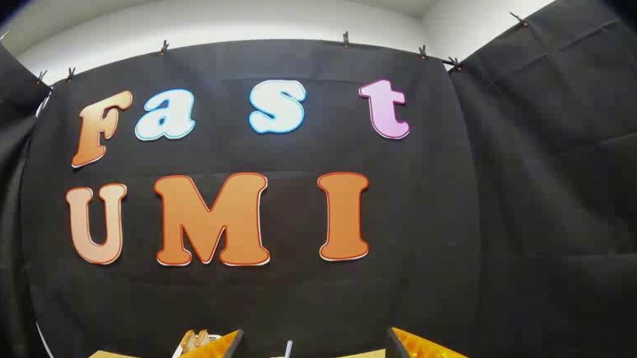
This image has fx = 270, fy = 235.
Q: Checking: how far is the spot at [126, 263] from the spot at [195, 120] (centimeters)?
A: 55.5
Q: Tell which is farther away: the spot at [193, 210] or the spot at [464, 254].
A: spot at [464, 254]
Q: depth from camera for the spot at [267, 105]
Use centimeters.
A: 85.1
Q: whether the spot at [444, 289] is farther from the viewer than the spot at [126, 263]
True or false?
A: true
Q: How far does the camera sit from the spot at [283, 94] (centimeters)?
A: 87.5
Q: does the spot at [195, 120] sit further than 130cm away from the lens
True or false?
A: false
